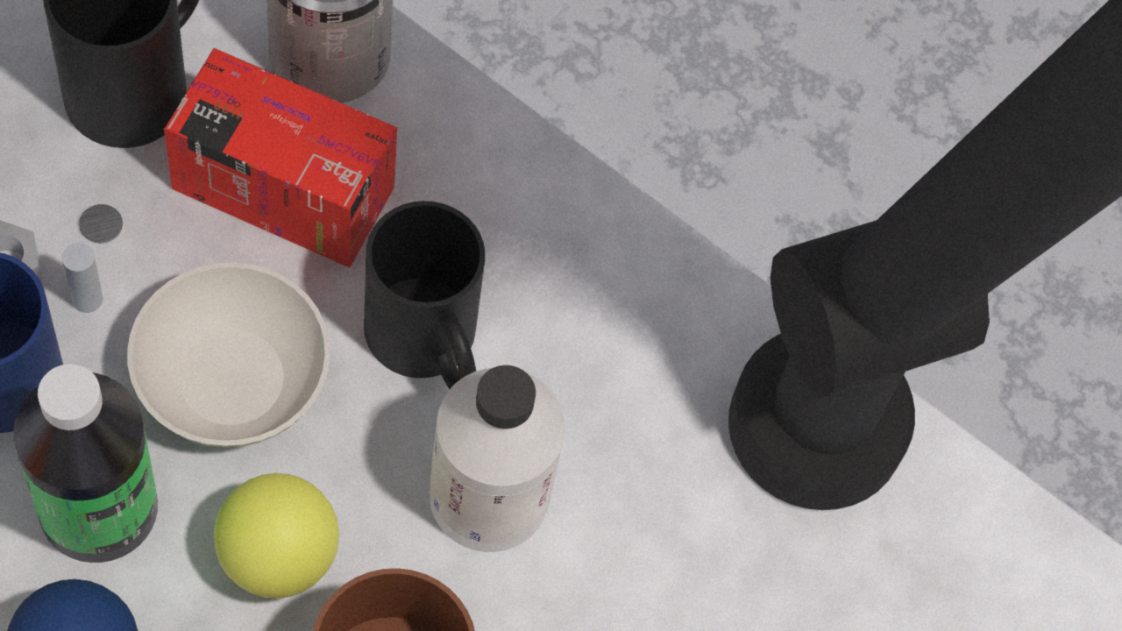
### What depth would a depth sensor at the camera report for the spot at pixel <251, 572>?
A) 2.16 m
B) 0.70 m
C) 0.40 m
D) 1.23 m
D) 1.23 m

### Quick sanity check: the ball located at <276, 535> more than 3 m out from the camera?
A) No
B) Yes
A) No

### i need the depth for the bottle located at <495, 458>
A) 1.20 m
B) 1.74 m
A) 1.20 m

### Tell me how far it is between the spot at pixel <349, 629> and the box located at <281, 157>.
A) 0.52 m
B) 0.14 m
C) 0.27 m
C) 0.27 m

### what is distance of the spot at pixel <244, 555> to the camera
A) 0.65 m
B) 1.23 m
B) 1.23 m

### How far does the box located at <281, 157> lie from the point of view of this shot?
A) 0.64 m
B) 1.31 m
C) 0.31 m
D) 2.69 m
B) 1.31 m

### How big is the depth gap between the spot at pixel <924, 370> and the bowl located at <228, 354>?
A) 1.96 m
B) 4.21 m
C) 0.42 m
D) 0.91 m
D) 0.91 m

